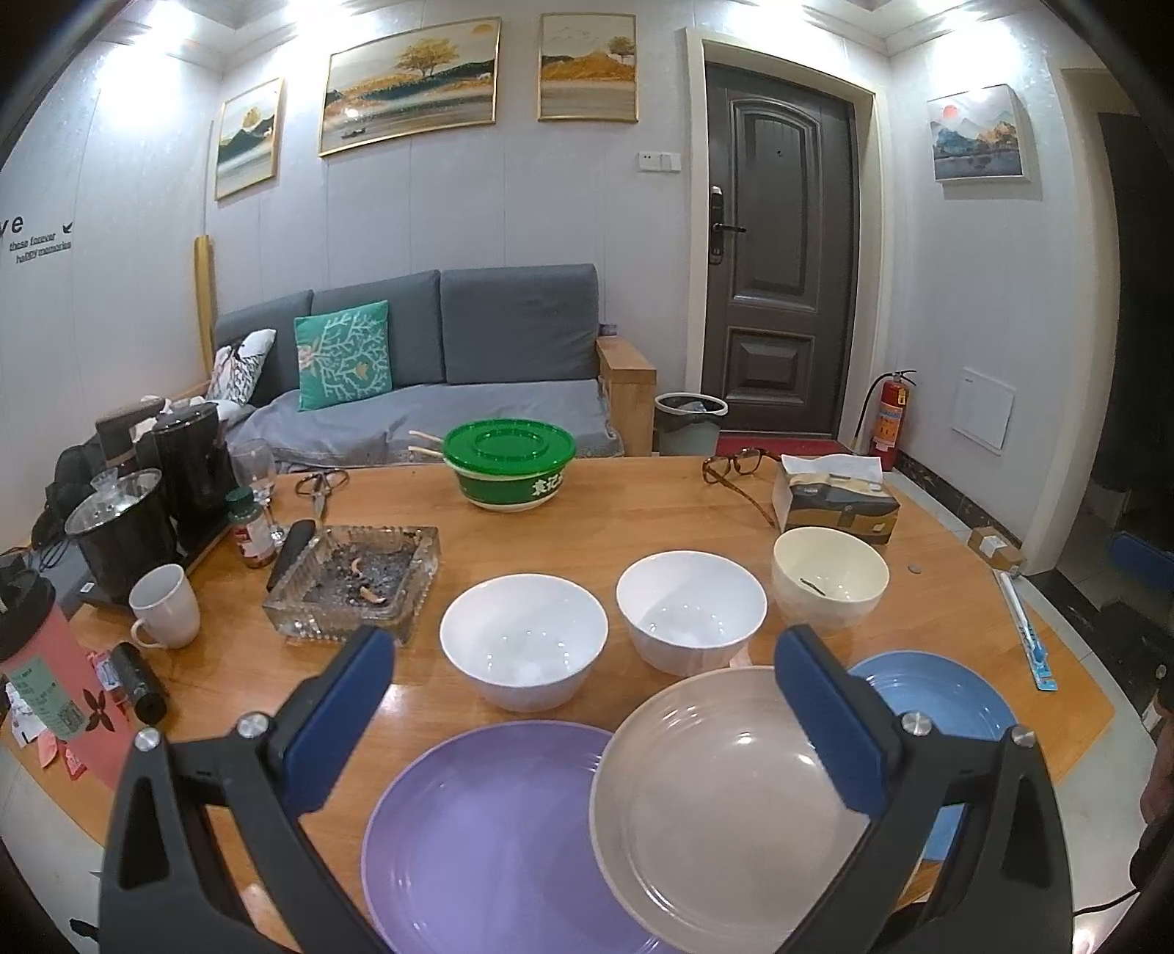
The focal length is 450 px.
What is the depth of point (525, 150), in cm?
139.3
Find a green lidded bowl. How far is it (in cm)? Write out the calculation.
Pixel: (509, 464)
Endpoints: (447, 465), (566, 465)
Size in pixels = 566 - 447 = 119 px
Actual size ≈ 14.7 cm
Distance from the camera = focal length · actual size / size in pixels = 450 · 14.7 / 119 = 55.6 cm
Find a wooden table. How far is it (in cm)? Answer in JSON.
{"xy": [608, 529], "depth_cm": 54.3}
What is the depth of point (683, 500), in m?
0.61
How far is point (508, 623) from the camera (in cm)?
35.4
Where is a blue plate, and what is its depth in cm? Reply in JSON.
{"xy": [946, 704], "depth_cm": 26.0}
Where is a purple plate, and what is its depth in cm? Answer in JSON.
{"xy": [478, 837], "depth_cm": 20.9}
